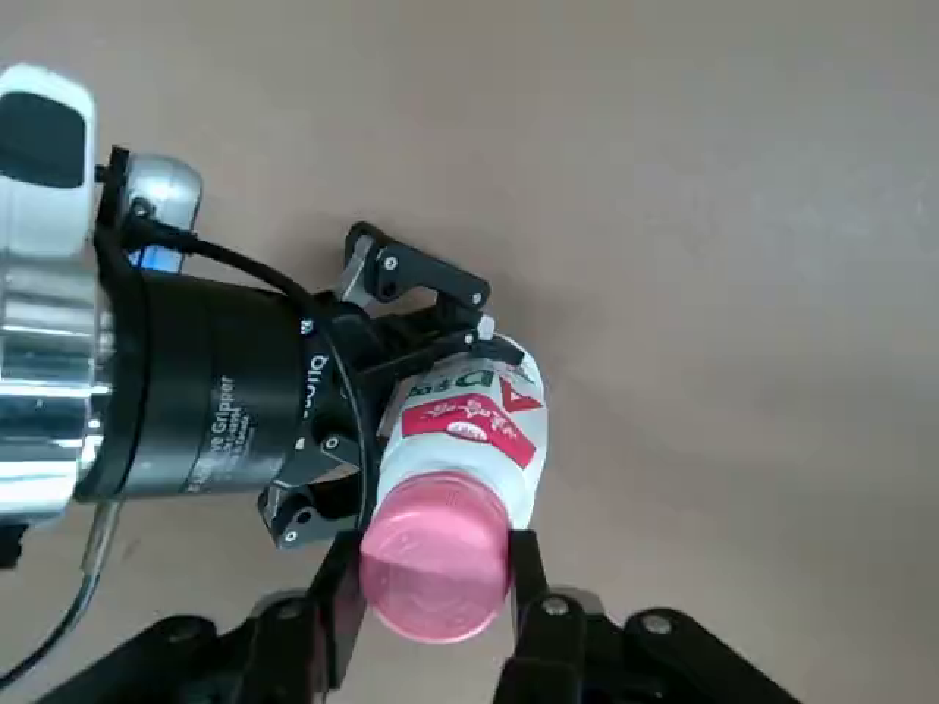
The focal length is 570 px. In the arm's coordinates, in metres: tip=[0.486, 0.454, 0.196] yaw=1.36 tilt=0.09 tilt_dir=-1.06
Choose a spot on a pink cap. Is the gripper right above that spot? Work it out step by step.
Pink cap: pixel (435, 553)
Where the gripper would land: (440, 553)
Offset right in the image ~ 0.000 m
Offset up in the image ~ 0.009 m
Image right, in the arm's axes = (cos(yaw), sin(yaw)) = (cos(1.36), sin(1.36)) = (0.209, 0.978)
Image up, in the arm's axes = (-sin(yaw), cos(yaw)) = (-0.978, 0.209)
Move = offset right * image right + offset up * image up = 0.000 * (0.209, 0.978) + 0.009 * (-0.978, 0.209) = (-0.009, 0.002) m
Goal = tip + move = (0.486, 0.454) + (-0.009, 0.002) = (0.477, 0.456) m
Distance to move = sqrt((-0.009)**2 + 0.002**2) = 0.009 m
Lined up (within 0.02 m)? 0.009 < 0.02, so yes
